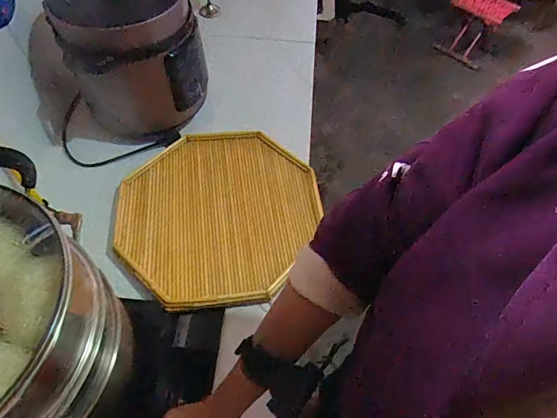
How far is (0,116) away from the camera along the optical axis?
711mm

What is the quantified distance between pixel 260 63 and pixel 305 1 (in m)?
0.458

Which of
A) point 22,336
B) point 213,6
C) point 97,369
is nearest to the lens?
point 22,336

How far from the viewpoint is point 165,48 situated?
72.3cm

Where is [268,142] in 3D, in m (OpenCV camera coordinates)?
(-0.023, -0.149, 0.870)

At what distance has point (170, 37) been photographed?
71.0 cm

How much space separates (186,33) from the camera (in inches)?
28.95

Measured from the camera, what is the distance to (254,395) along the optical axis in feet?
1.472

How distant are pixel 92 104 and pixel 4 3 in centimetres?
21.8

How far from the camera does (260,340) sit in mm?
448

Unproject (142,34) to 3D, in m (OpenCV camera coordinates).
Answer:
(-0.250, -0.321, 0.706)

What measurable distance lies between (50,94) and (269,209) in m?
0.515

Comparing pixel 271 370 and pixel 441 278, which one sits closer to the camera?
pixel 441 278

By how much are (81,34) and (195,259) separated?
1.526ft

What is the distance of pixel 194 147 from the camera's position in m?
0.853

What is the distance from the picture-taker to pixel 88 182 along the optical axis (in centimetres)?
82.4

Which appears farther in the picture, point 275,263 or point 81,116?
point 81,116

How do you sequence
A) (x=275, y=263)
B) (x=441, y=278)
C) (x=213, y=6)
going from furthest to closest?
(x=213, y=6)
(x=275, y=263)
(x=441, y=278)

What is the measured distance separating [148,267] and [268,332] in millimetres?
336

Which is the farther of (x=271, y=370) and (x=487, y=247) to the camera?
(x=271, y=370)

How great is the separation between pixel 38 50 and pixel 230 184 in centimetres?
45.2

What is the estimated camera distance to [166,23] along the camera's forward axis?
697 mm

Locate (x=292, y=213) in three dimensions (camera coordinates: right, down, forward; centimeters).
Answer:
(2.9, 0.9, 79.0)
